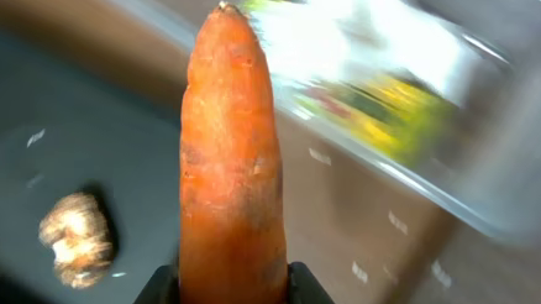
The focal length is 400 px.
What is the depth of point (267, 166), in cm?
7.9
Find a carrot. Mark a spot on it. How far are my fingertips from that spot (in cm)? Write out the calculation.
Where the fingertips would meet: pixel (231, 285), depth ≈ 9.5 cm
Carrot: pixel (234, 246), depth ≈ 7.6 cm
Forward = object depth - fingertip depth = 7.6 - 9.5 = -1.9 cm
Right of the fingertips ≈ 0.1 cm
Down from the fingertips ≈ -1.4 cm
Distance = √(forward² + right² + down²) = √((-1.9)² + 0.1² + (-1.4)²) = 2.4 cm
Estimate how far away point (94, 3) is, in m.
0.313
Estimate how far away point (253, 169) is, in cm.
7.8
